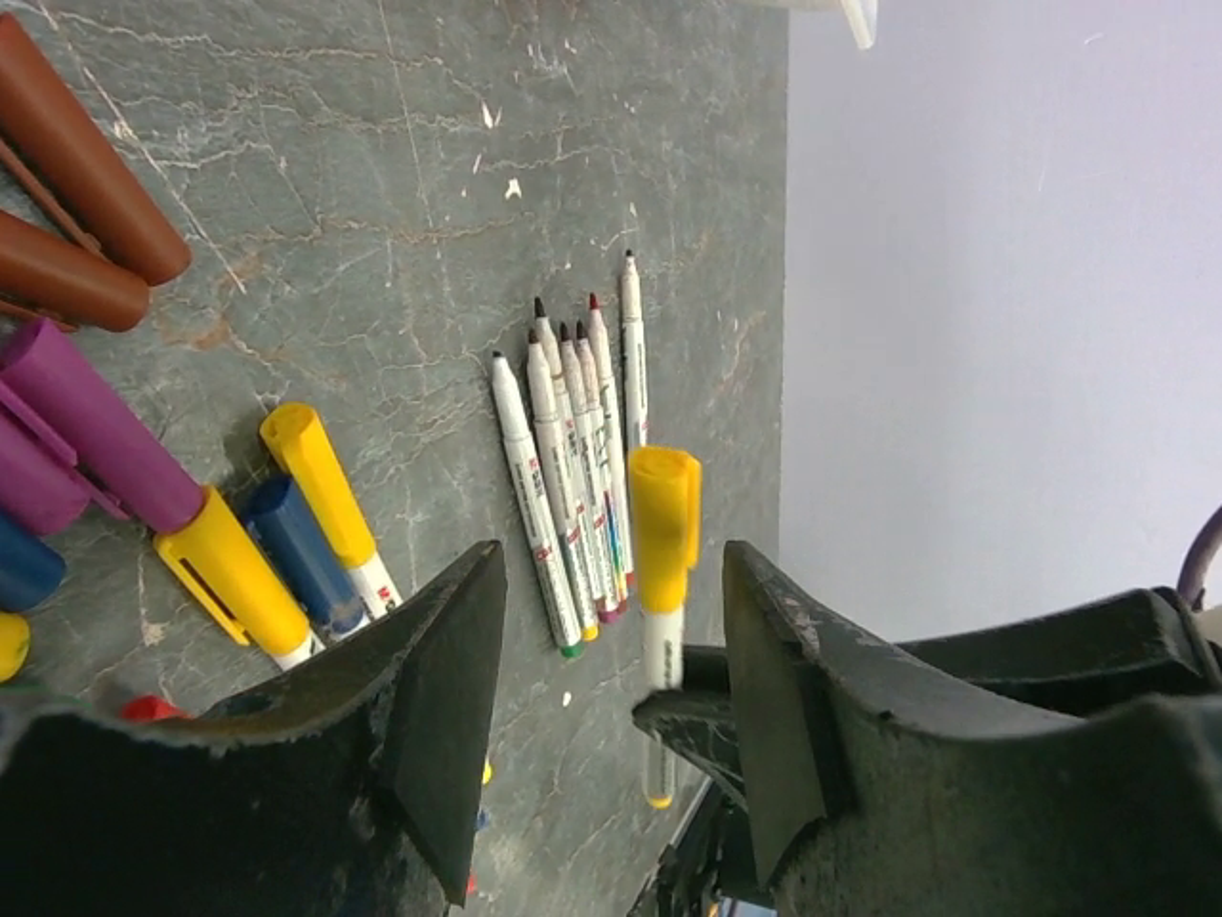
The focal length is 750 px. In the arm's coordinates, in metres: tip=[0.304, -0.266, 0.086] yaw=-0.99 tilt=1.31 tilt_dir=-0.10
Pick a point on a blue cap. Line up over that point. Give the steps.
Blue cap: at (277, 516)
Where the gripper would land: (611, 553)
Gap right in the image ≈ -0.020 m
Gap up in the image ≈ 0.007 m
Image right, in the arm's axes = (cos(yaw), sin(yaw)) = (cos(-0.99), sin(-0.99)) = (0.549, -0.836)
Image up, in the arm's axes = (-sin(yaw), cos(yaw)) = (0.836, 0.549)
Move = gap right × image right + gap up × image up = -0.020 × (0.549, -0.836) + 0.007 × (0.836, 0.549) = (-0.005, 0.021) m
New position = tip + move = (0.304, -0.266) + (-0.005, 0.021) = (0.299, -0.245) m
Distance to move = √((-0.005)² + 0.021²) = 0.022 m
Lined up to begin with (within 0.02 m)? 0.022 ≥ 0.02, so no
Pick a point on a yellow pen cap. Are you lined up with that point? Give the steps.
Yellow pen cap: at (210, 554)
Where the gripper would land: (611, 553)
Gap right in the image ≈ -0.036 m
Gap up in the image ≈ 0.001 m
Image right, in the arm's axes = (cos(yaw), sin(yaw)) = (cos(-0.99), sin(-0.99)) = (0.549, -0.836)
Image up, in the arm's axes = (-sin(yaw), cos(yaw)) = (0.836, 0.549)
Move = gap right × image right + gap up × image up = -0.036 × (0.549, -0.836) + 0.001 × (0.836, 0.549) = (-0.019, 0.031) m
New position = tip + move = (0.304, -0.266) + (-0.019, 0.031) = (0.285, -0.235) m
Distance to move = √((-0.019)² + 0.031²) = 0.036 m
Lined up (within 0.02 m)? 0.036 ≥ 0.02, so no
